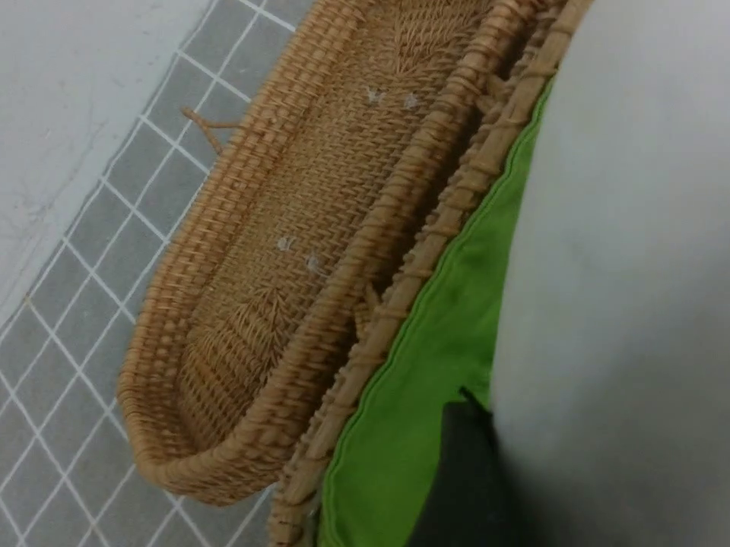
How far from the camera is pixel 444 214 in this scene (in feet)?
0.64

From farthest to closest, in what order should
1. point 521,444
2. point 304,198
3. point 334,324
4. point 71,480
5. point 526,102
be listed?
point 71,480
point 304,198
point 334,324
point 526,102
point 521,444

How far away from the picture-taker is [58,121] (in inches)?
17.80

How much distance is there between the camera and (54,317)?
0.47m

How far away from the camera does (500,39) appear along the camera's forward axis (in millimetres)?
235

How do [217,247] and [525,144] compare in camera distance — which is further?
[217,247]

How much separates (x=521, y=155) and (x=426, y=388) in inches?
2.86

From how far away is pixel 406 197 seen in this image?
0.23m

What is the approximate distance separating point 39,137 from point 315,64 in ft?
0.68

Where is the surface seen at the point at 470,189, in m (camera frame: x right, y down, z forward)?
(0.030, -0.024, 0.195)

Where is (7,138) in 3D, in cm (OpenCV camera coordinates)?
(-22.2, -8.4, 43.6)

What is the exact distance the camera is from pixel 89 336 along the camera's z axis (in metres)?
0.45

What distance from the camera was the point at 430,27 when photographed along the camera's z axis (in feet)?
1.10

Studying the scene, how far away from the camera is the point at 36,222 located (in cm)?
47.5

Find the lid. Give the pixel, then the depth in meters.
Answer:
[286, 229], 0.347 meters

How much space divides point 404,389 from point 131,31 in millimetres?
357

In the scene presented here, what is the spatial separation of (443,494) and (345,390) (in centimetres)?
10.9

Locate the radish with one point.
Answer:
[689,267]

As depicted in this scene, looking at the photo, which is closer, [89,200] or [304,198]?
[304,198]
